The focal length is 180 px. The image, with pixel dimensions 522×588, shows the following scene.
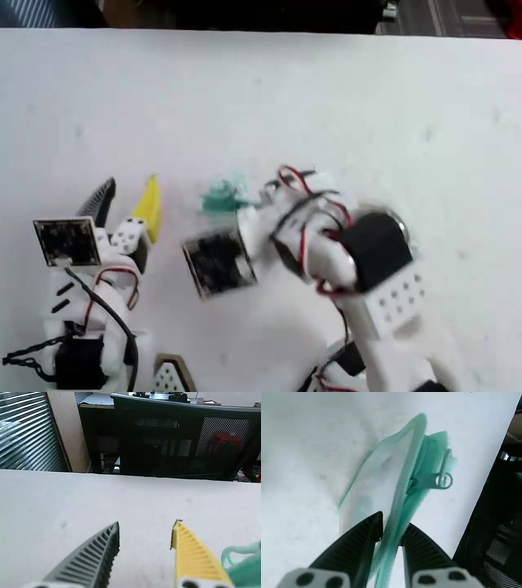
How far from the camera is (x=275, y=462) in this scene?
0.233 meters

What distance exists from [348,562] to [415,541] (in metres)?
0.038

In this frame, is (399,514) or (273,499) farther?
(273,499)

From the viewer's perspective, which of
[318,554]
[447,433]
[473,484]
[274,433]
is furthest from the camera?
[473,484]

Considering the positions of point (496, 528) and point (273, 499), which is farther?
point (496, 528)

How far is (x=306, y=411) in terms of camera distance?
0.236 metres

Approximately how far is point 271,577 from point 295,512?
110mm

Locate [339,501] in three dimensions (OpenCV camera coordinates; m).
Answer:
(-0.090, 0.018, 0.297)

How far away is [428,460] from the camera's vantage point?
125mm

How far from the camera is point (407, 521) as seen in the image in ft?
0.388

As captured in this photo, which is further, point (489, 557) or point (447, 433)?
point (489, 557)

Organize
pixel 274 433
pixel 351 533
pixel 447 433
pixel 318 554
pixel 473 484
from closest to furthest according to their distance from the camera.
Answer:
1. pixel 351 533
2. pixel 274 433
3. pixel 318 554
4. pixel 447 433
5. pixel 473 484

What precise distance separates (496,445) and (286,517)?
1.673ft

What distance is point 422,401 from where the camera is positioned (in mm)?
327

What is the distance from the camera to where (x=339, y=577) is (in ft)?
0.237

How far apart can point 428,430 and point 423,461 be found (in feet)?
0.823

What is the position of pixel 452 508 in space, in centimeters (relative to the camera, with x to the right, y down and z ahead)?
(14.9, 4.8, 47.6)

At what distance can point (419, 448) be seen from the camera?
0.124 m

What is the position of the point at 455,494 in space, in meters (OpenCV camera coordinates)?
(0.152, 0.013, 0.465)

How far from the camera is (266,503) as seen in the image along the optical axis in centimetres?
24.2

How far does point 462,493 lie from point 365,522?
40.8 cm

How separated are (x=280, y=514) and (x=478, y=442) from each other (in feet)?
1.432

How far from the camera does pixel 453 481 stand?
44.4cm
